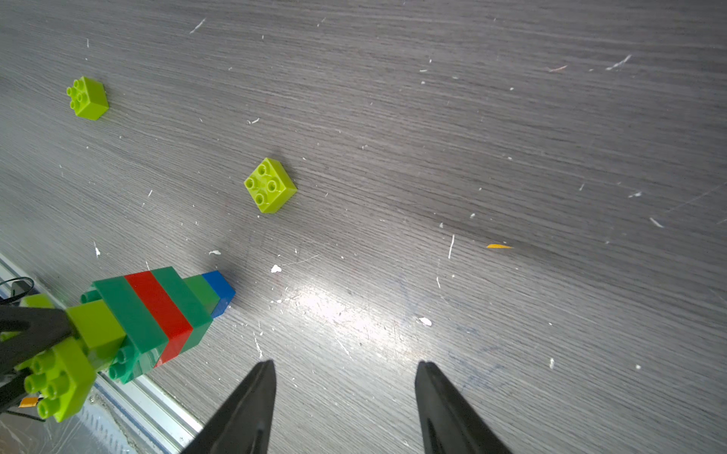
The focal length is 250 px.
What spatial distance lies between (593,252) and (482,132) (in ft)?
0.320

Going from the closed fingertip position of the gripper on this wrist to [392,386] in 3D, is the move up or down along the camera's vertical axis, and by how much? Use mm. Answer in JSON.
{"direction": "down", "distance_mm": 68}

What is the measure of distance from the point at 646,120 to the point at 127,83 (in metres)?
0.484

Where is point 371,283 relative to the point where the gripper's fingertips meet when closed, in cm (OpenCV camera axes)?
(1.6, -0.9, 11.4)

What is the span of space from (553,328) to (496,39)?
182 mm

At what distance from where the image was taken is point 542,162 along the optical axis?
0.164 metres

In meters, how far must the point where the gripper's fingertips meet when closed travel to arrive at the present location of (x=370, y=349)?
0.126

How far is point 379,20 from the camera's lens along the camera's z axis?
0.198m

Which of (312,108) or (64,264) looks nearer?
(312,108)

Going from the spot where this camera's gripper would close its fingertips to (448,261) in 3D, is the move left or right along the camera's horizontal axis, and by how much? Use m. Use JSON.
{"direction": "right", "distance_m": 0.071}

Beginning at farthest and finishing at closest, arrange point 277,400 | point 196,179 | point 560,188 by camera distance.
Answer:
point 196,179 > point 277,400 > point 560,188

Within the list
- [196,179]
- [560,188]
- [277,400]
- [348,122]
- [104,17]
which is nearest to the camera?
[560,188]

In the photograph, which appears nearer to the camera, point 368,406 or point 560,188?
point 560,188

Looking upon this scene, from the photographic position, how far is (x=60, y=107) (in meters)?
0.370

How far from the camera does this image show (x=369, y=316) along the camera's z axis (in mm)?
211

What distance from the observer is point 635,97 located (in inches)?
5.78

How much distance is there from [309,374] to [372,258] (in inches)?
4.71

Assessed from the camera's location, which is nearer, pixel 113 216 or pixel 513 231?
pixel 513 231

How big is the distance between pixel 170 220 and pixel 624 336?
1.327 ft

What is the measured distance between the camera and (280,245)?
24.0cm

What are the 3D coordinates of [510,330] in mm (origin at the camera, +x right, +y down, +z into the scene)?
(109, 65, 175)

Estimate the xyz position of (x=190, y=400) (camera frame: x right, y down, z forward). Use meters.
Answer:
(-0.187, 0.186, 0.296)

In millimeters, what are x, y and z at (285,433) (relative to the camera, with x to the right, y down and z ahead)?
(-64, 185, 248)

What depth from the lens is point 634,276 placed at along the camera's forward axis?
150 millimetres

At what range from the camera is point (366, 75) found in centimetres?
20.4

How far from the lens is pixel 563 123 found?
0.522ft

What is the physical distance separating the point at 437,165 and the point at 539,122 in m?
0.066
